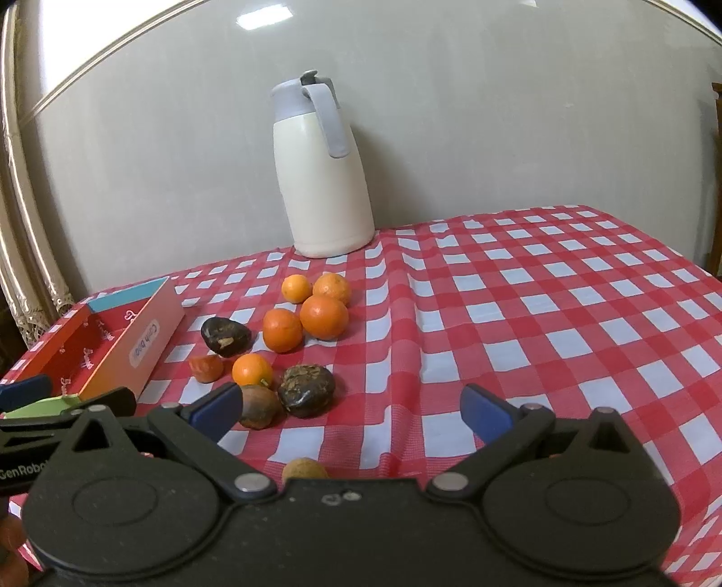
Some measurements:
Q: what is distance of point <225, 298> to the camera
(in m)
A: ~0.439 m.
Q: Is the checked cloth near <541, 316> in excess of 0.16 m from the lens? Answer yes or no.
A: Yes.
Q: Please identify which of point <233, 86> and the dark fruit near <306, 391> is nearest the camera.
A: The dark fruit near <306, 391>.
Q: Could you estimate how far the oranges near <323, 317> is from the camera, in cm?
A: ~28.6 cm.
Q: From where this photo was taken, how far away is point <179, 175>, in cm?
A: ~56.0 cm.
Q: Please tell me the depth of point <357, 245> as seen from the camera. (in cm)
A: ~48.6 cm.
